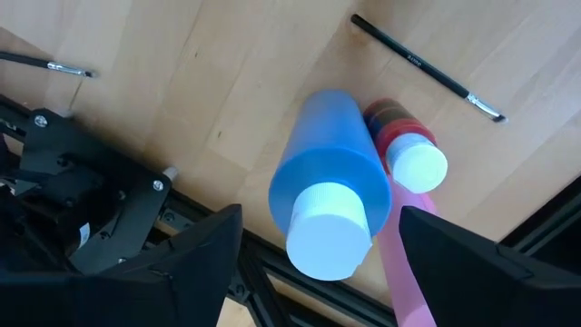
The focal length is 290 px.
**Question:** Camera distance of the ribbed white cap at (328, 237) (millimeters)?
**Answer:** About 96 mm

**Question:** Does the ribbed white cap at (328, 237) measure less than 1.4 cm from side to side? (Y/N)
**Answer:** N

